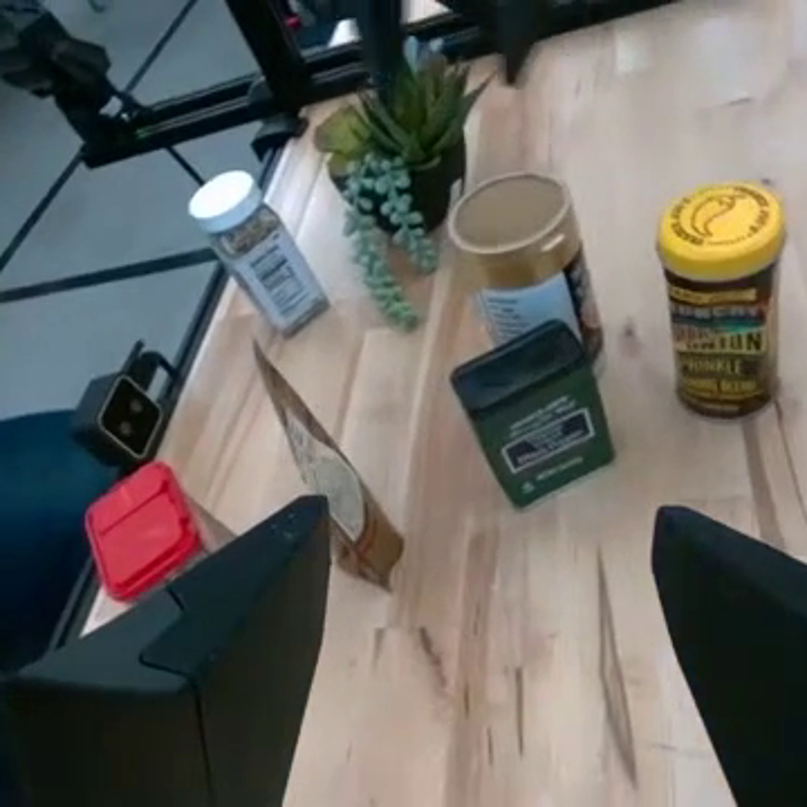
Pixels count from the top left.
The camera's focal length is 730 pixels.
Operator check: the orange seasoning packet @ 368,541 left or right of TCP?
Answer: left
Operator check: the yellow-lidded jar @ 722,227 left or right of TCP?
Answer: right
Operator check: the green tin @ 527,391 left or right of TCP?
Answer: right
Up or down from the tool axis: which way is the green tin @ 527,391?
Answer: down
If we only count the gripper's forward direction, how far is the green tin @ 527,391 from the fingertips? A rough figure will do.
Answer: 8 in
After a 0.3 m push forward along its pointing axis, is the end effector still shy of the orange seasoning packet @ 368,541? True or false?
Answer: false
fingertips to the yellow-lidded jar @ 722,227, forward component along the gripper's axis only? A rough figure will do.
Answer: 8 in
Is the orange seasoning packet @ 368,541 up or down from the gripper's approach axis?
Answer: down
